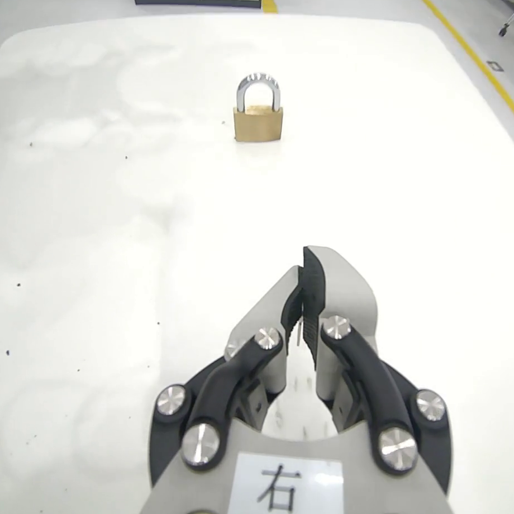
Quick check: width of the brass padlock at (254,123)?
about 4.2 cm

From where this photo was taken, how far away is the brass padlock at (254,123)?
about 24.5 cm

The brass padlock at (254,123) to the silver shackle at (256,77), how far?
about 3.7 cm

